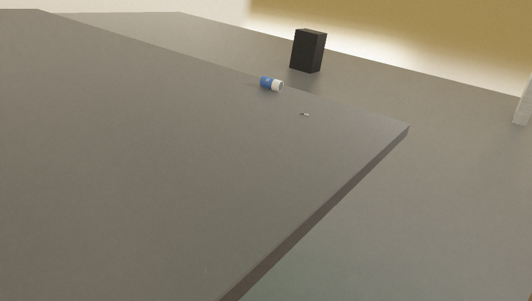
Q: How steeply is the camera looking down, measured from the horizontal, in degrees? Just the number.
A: 24
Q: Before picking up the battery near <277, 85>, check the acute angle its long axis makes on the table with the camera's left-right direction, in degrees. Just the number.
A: 30
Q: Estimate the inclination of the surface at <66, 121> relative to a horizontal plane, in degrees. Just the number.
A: 0
